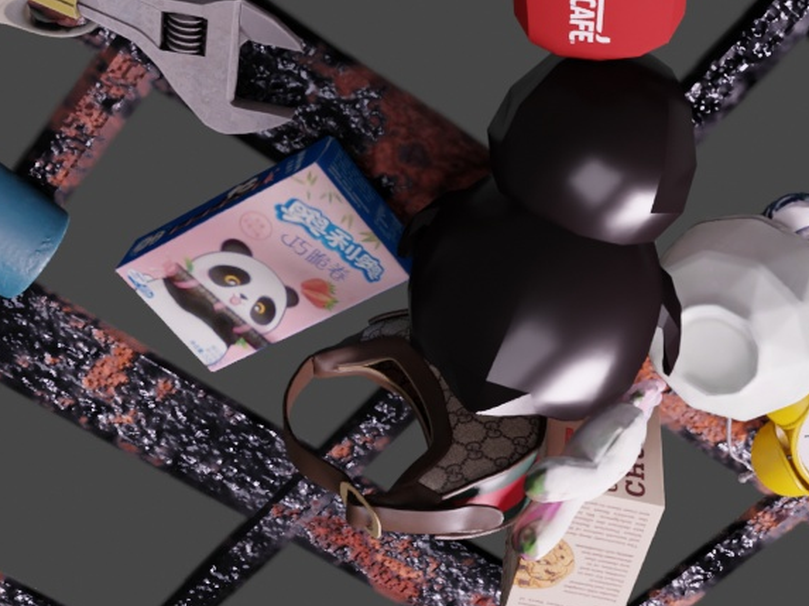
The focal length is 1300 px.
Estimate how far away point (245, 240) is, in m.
0.719
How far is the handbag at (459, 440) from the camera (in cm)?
71.9
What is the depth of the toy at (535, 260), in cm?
65.0
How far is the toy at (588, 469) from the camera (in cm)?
69.6
